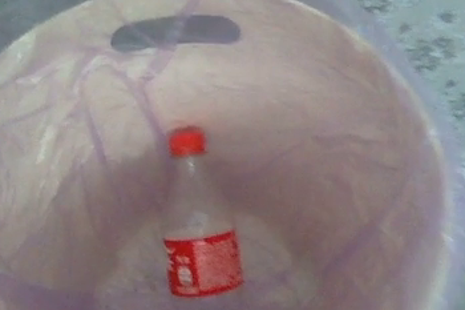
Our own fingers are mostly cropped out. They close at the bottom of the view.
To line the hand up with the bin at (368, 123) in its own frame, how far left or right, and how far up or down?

9.0cm right, 7.3cm down.

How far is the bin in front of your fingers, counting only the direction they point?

21.6cm.

